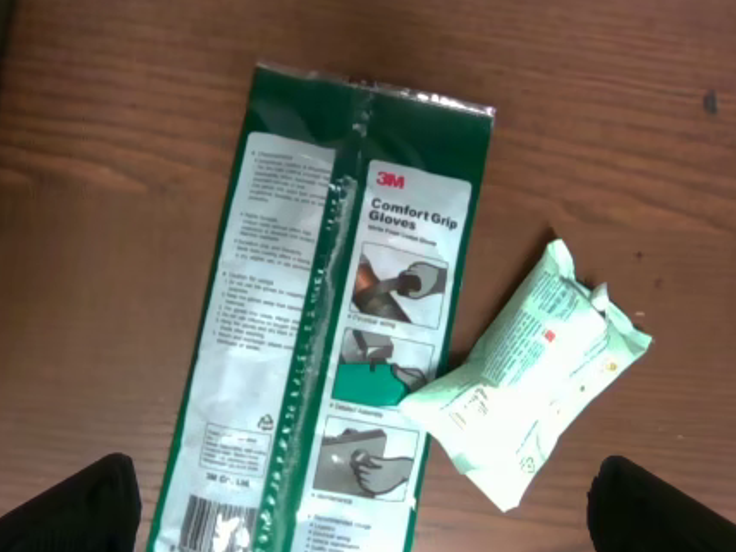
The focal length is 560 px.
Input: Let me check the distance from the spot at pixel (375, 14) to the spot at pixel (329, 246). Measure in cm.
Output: About 14.2 cm apart.
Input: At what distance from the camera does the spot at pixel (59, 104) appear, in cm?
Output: Maybe 30.2 cm.
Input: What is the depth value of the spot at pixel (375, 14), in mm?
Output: Maybe 328 mm.
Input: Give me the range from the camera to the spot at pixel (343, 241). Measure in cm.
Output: That's 29.9 cm.
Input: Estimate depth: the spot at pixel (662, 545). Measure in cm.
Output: Around 7.1 cm.
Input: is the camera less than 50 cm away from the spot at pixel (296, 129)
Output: Yes.
